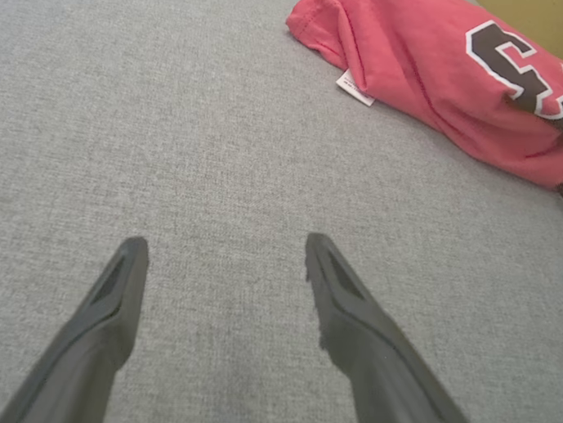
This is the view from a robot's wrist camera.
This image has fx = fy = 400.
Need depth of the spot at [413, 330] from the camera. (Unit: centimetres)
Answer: It's 16.3 centimetres away.
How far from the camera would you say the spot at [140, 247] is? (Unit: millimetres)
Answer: The spot at [140, 247] sits about 95 millimetres away.
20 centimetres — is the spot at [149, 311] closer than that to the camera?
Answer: yep
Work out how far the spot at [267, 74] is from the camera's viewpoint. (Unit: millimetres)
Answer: 236 millimetres.
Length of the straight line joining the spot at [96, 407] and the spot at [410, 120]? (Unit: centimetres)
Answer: I get 23.4 centimetres.
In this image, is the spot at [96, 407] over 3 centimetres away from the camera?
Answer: yep
